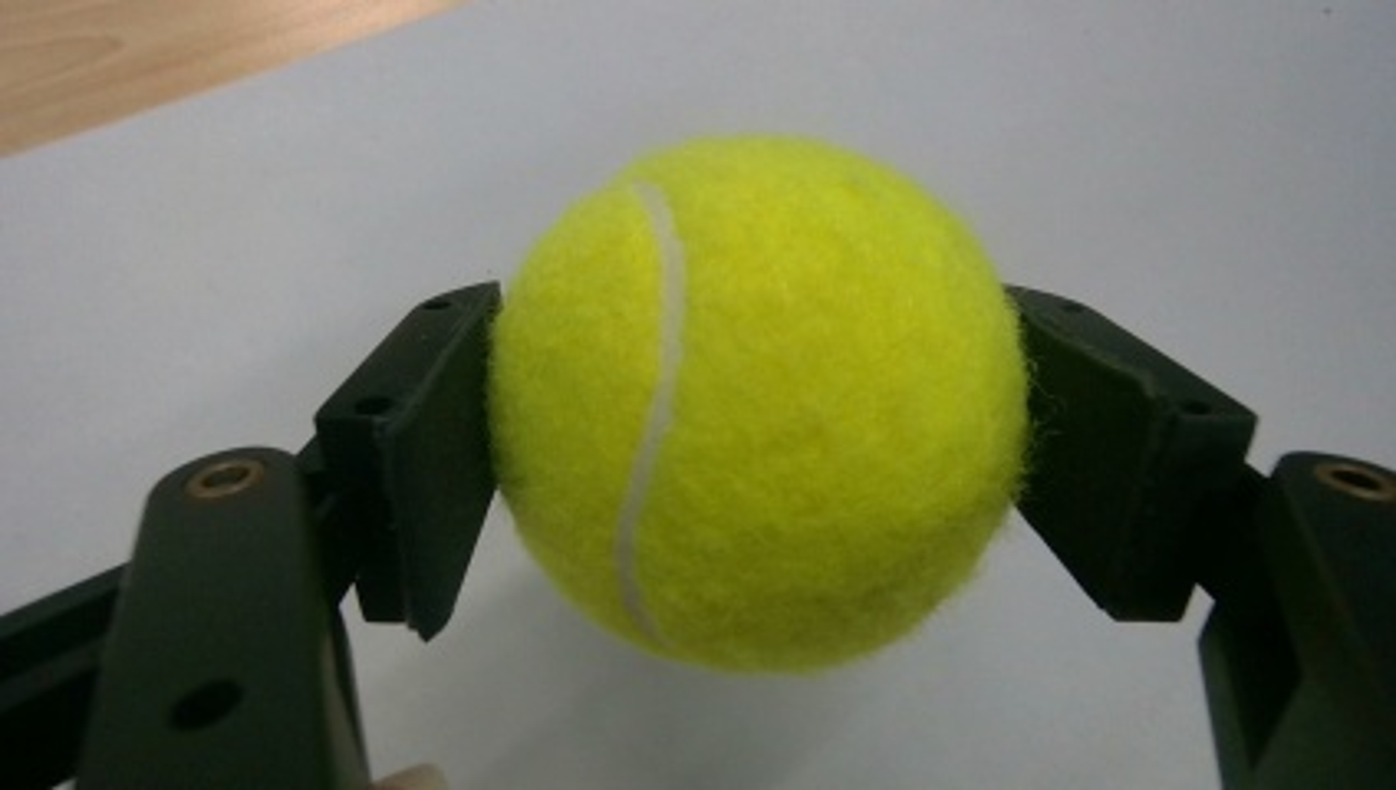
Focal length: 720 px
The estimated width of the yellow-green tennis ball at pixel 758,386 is 0.067 metres.
